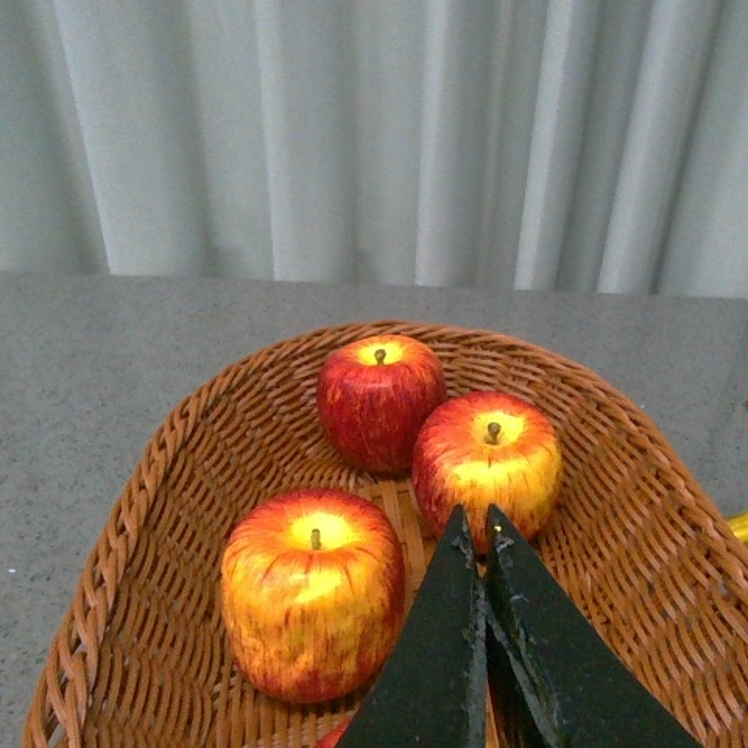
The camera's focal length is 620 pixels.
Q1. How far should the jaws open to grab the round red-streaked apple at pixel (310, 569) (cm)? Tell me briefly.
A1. It's about 6.4 cm across.

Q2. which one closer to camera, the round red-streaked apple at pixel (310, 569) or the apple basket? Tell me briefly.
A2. The round red-streaked apple, it seems.

